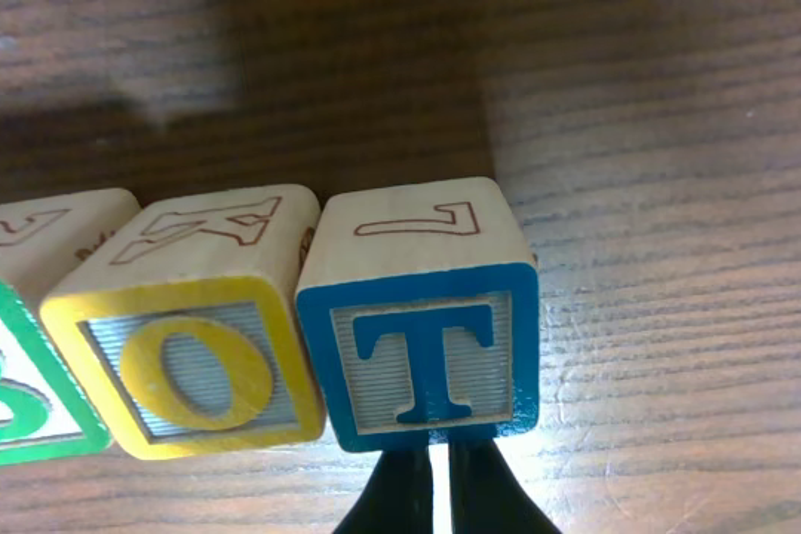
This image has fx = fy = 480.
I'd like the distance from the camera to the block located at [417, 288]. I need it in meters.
0.059

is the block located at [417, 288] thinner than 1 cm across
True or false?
False

